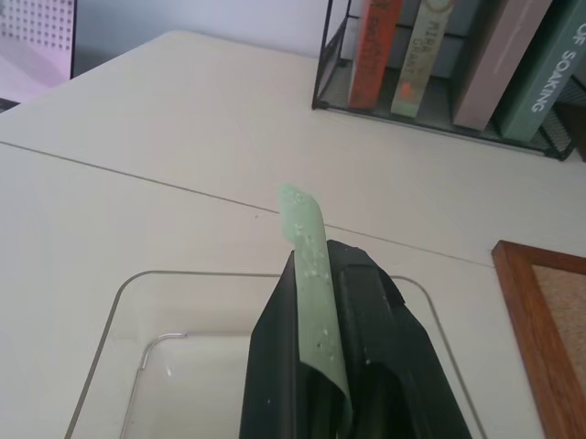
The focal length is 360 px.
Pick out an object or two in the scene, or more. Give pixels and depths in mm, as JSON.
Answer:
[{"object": "green note", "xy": [311, 275], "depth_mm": 72}]

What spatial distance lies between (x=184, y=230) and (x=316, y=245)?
8.36 inches

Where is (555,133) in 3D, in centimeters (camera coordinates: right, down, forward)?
(32.2, -11.4, 44.0)

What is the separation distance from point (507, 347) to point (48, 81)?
0.73 meters

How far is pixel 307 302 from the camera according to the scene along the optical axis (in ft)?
0.22

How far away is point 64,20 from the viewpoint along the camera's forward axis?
55.1 centimetres

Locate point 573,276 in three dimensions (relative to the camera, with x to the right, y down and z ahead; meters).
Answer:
(0.205, 0.038, 0.263)

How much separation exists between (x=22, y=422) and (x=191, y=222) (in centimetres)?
15.4

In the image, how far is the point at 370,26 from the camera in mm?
387

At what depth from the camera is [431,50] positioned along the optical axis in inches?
14.97

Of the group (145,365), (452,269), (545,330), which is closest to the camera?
(145,365)

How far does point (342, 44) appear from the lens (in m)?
0.52

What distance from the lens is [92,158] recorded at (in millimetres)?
330

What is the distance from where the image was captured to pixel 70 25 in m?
0.55

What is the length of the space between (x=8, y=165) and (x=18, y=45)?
416mm

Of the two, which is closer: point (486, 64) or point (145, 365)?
point (145, 365)

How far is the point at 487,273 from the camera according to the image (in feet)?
0.87

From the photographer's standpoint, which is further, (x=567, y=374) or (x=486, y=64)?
(x=486, y=64)
